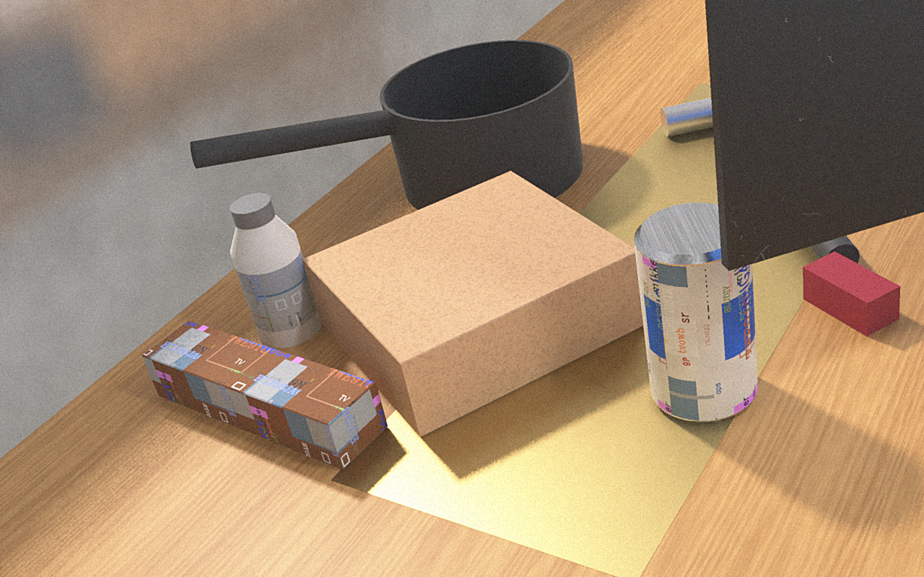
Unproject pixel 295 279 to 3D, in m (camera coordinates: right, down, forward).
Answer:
(-0.122, -0.007, 0.801)

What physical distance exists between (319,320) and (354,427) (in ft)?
0.527

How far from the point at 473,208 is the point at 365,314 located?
143mm

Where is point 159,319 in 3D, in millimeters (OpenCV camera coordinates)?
(-309, 32, 1116)

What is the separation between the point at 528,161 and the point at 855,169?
375 mm

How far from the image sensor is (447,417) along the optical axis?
2.330ft

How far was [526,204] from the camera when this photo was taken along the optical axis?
81.4cm

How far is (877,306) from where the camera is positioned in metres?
0.702

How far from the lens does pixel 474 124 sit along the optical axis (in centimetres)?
88.1

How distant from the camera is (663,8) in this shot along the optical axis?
4.185ft

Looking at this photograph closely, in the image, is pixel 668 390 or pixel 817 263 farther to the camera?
pixel 817 263

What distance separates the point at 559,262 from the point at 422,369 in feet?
0.410

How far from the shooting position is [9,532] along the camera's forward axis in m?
0.702

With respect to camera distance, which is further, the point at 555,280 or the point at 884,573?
the point at 555,280

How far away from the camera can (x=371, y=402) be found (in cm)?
70.2

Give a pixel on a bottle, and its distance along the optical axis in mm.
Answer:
[272, 273], 789 mm

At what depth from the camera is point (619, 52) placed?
1188mm

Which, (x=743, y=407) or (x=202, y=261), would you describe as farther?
(x=202, y=261)
